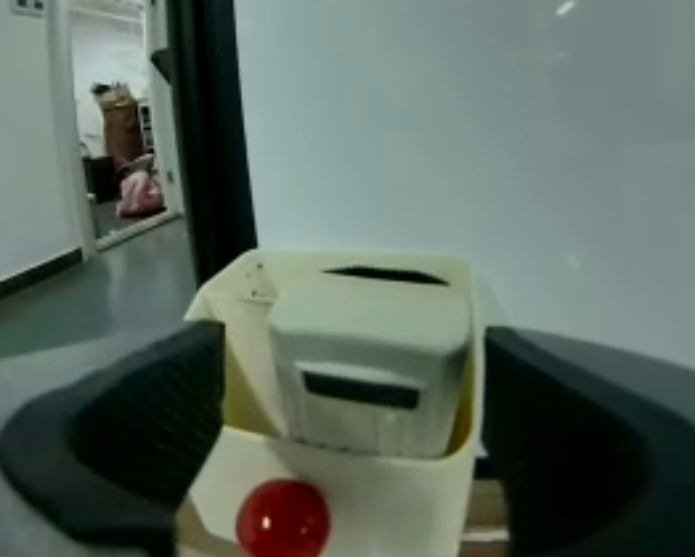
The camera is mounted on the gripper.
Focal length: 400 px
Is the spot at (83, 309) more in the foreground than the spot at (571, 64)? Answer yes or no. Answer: No.
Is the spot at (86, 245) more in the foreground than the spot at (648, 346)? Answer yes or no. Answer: No.
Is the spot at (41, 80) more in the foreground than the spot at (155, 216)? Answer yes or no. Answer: Yes.
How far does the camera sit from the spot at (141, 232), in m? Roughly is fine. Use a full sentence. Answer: From the viewpoint of this photo, the spot at (141, 232) is 2.7 metres away.
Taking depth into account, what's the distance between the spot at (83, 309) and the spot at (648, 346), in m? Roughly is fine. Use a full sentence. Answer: From the spot at (83, 309) to the spot at (648, 346) it is 2.0 metres.
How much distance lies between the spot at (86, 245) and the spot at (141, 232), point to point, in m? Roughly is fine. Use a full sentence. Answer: Taking depth into account, the spot at (86, 245) and the spot at (141, 232) are 0.5 metres apart.
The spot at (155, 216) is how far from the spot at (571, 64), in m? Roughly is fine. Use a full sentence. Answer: distance from the spot at (571, 64) to the spot at (155, 216) is roughly 3.3 metres
